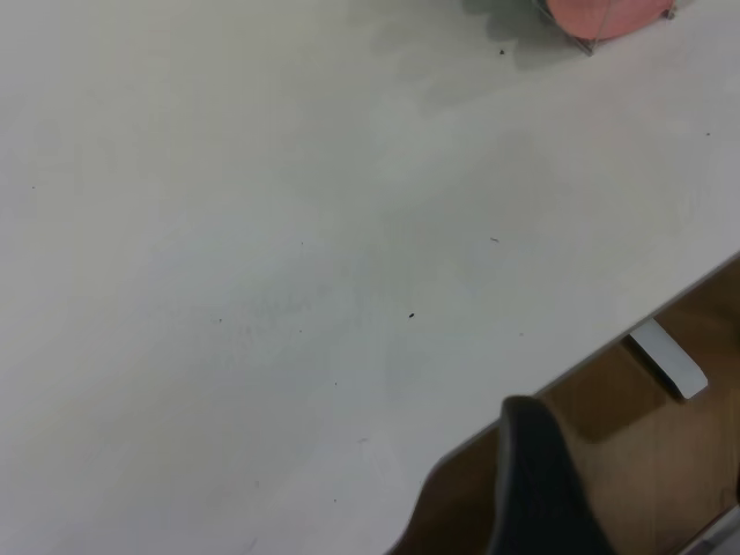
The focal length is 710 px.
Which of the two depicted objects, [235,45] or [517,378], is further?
[235,45]

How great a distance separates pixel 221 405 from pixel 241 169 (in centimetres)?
16.5

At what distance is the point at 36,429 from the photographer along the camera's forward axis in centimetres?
39.6

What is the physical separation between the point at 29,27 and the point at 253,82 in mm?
182

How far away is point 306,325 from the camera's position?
0.43 meters

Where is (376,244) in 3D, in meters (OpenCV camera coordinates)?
(-0.001, -0.026, 0.443)

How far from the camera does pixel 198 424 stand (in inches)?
15.80

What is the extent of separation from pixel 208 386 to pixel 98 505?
0.08 m

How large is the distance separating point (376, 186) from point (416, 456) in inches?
7.03

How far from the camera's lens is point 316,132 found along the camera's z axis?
0.49 meters

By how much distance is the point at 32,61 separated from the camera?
520mm

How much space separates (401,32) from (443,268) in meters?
0.19

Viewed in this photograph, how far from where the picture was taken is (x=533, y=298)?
41.4 centimetres

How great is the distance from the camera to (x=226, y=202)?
0.47m

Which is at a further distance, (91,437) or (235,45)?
(235,45)

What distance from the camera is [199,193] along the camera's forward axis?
1.549 feet

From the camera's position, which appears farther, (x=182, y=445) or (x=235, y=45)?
(x=235, y=45)

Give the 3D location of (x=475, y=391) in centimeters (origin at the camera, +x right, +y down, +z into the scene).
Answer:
(5.4, 5.9, 39.2)

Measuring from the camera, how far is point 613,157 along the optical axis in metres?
0.45

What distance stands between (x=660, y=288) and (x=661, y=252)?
0.02 meters

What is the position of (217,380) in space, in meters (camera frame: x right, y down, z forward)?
(-0.093, 0.056, 0.414)
